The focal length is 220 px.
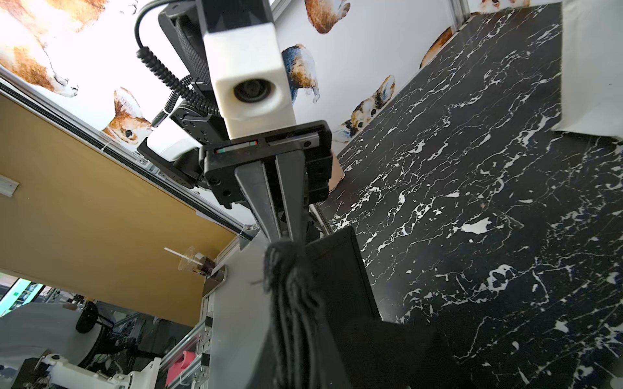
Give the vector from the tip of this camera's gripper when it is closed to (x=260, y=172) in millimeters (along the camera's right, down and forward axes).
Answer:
(-28, -66, 48)

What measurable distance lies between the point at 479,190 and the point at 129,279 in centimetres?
136.1

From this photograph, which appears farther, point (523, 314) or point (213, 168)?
point (523, 314)

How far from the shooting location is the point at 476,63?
0.556 metres

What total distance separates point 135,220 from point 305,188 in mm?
1021

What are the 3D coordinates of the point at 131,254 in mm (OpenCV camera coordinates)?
(-760, 240, 970)

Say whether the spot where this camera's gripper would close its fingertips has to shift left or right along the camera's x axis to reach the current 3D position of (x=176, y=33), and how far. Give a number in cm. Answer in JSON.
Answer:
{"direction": "left", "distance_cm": 9.9}

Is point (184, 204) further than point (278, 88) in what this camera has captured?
Yes

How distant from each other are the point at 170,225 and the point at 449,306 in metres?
0.991

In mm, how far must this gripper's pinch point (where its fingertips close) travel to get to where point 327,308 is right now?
36

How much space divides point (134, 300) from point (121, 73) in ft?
3.365

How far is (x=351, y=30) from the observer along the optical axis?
0.663 meters

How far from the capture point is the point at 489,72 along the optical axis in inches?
20.26

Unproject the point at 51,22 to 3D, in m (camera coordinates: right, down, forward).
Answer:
(-0.570, -0.372, 0.496)

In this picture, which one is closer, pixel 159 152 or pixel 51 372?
pixel 159 152

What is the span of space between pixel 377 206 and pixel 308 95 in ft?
1.376

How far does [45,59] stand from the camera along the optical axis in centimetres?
52.1

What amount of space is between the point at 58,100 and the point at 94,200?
387 mm

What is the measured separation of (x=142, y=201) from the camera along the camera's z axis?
86.1 cm

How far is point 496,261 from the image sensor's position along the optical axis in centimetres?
32.8

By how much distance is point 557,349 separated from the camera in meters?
0.251

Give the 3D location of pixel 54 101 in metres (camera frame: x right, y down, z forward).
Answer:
(-0.639, -0.231, 0.563)

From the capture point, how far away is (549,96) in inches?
15.65

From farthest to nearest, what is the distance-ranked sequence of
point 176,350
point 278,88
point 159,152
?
1. point 176,350
2. point 159,152
3. point 278,88

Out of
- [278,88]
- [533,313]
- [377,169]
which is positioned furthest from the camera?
[377,169]

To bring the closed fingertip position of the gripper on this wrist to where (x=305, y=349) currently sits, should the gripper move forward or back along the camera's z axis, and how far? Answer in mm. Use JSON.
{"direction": "back", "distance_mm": 27}

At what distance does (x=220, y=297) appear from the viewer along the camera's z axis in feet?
2.669
